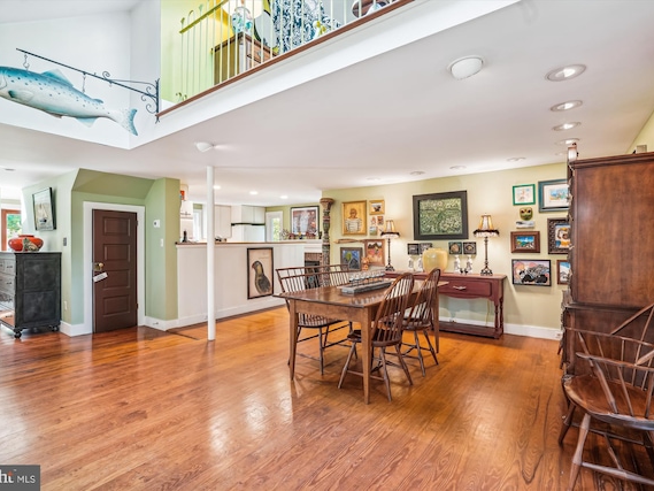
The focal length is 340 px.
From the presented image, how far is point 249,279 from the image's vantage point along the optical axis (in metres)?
6.16

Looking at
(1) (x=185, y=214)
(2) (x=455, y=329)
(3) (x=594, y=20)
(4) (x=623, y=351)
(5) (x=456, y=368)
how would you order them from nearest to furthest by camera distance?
(3) (x=594, y=20)
(4) (x=623, y=351)
(5) (x=456, y=368)
(2) (x=455, y=329)
(1) (x=185, y=214)

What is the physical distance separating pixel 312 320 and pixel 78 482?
202 centimetres

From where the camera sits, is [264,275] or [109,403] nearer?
[109,403]

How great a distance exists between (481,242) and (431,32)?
3.74 m

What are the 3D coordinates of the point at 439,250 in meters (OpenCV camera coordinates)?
(1.66, 0.07, 4.95)

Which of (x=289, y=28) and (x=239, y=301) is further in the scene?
(x=239, y=301)

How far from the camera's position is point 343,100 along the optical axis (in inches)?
91.5

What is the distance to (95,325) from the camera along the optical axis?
4.87m

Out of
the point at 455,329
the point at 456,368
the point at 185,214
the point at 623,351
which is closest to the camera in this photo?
the point at 623,351

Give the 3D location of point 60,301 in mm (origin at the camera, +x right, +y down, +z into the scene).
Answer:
(-3833, 811, 4877)

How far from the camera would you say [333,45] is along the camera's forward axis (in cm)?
191

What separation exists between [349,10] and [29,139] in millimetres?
3731

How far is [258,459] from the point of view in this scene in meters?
1.94

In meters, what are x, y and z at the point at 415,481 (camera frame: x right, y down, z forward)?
(0.46, 1.22, 1.75)

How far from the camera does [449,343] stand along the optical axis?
4.14m

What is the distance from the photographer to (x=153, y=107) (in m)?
3.43

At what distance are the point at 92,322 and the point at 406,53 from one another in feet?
17.5

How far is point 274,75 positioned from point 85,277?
4322 millimetres

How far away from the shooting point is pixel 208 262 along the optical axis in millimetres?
4477

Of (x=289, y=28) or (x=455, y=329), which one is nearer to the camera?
(x=289, y=28)

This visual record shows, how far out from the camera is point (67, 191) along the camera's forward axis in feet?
15.5

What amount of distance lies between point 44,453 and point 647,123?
4925 mm
